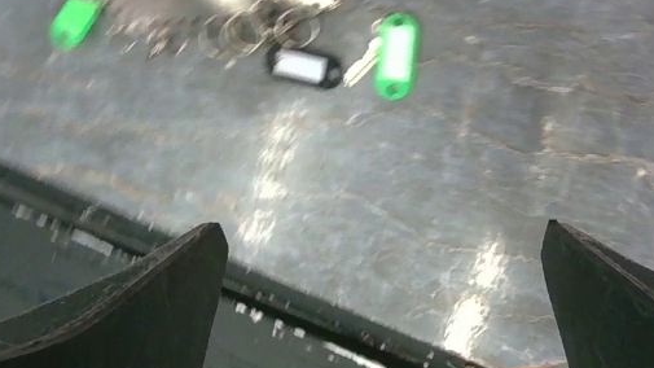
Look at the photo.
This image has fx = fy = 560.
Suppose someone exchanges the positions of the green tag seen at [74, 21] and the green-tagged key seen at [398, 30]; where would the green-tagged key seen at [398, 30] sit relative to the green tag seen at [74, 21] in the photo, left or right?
left

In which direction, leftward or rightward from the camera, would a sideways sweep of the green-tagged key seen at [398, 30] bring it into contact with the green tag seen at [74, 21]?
leftward

